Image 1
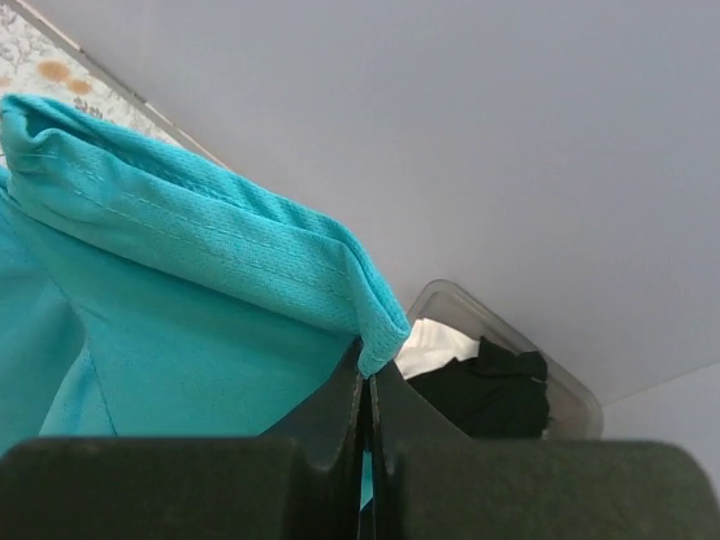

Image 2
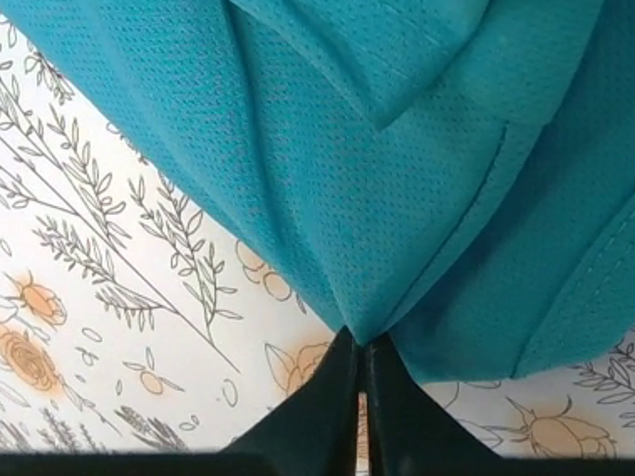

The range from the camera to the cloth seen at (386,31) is 94 millimeters.
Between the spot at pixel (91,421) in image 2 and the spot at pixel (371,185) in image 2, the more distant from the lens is the spot at pixel (91,421) in image 2.
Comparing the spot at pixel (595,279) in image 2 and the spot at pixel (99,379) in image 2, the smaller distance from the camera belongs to the spot at pixel (595,279) in image 2.
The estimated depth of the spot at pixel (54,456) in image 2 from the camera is 35 millimeters.
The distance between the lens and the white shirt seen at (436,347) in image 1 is 686 millimeters.
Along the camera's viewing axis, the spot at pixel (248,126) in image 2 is 123 millimeters out.
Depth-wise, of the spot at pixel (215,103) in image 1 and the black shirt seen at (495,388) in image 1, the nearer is the black shirt seen at (495,388) in image 1.
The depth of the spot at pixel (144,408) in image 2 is 229 millimeters.
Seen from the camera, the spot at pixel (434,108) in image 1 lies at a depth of 556 millimeters.
